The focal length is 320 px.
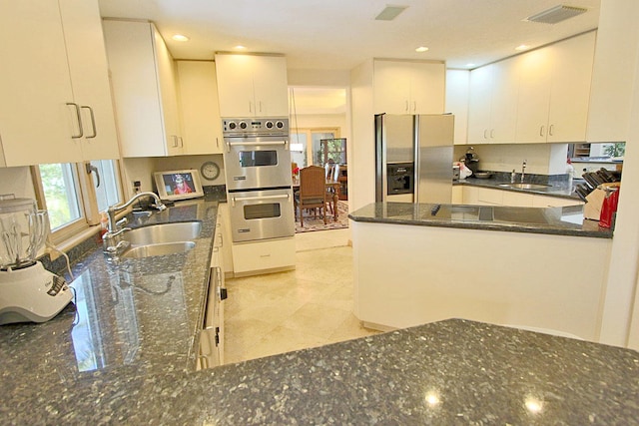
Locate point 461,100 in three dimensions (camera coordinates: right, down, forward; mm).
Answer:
(1896, -1504, 4230)

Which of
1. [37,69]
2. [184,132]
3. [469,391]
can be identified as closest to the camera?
[469,391]

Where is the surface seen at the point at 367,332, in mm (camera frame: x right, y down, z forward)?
(361, 893, 2365)

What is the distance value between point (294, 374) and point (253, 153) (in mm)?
2904

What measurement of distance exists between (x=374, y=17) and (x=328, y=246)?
288cm

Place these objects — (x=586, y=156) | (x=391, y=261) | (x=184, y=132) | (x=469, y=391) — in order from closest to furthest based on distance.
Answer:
(x=469, y=391), (x=391, y=261), (x=184, y=132), (x=586, y=156)

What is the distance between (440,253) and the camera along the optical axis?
1984mm

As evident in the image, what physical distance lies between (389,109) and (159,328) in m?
3.39

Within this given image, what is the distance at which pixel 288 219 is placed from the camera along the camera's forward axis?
11.5 ft

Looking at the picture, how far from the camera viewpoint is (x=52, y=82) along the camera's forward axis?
0.92m

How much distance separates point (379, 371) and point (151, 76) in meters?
2.66

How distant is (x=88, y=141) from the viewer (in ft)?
3.67

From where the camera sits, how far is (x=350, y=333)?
2.38 metres

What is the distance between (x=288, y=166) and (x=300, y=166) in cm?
557

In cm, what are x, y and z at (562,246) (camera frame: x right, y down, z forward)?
(127, 18, 166)

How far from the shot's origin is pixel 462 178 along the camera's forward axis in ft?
14.6

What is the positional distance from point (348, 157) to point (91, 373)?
151 inches

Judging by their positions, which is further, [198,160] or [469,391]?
[198,160]

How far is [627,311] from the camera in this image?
58.9 inches

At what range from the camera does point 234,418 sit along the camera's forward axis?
20.9 inches

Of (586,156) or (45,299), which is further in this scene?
(586,156)

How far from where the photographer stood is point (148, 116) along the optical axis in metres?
2.48
